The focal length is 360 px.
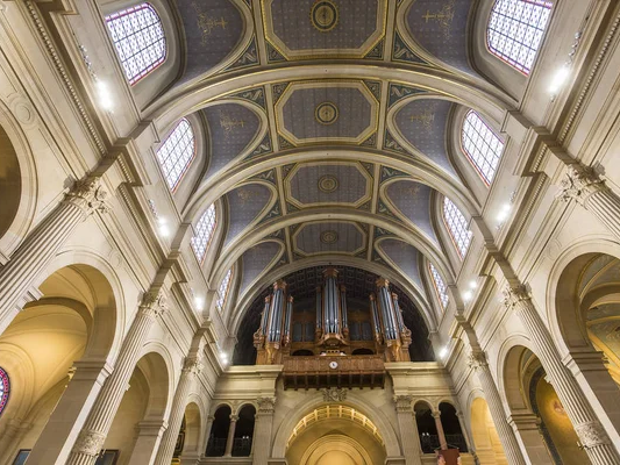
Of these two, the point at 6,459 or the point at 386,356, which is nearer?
the point at 6,459

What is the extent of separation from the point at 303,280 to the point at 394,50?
14453mm

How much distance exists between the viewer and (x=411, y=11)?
1071 centimetres

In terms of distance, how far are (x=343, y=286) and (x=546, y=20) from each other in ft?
53.0

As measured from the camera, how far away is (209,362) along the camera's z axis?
1496 cm

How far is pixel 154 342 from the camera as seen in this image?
34.1 ft

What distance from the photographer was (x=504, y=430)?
33.1 feet

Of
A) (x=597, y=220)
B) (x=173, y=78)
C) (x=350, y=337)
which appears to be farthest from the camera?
(x=350, y=337)

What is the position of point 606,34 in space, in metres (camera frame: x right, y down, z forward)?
(5.27, -3.52, 6.21)

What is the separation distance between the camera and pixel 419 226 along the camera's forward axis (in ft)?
52.9

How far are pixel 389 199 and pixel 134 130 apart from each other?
1079 centimetres

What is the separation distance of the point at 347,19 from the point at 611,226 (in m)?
9.24

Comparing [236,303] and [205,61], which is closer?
[205,61]

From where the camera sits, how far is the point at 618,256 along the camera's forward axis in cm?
646

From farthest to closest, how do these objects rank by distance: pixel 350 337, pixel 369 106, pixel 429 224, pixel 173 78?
1. pixel 350 337
2. pixel 429 224
3. pixel 369 106
4. pixel 173 78

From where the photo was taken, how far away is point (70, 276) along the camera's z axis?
9711 millimetres

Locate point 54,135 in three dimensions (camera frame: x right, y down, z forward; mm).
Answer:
(-4773, -1815, 6906)

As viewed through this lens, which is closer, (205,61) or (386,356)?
(205,61)

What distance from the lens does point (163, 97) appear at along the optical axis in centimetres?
1017

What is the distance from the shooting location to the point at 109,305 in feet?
29.1

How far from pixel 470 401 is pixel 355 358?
15.9 feet

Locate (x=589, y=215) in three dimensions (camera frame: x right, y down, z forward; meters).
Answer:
(5.56, -0.34, 6.98)

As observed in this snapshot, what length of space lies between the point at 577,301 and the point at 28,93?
1203 centimetres
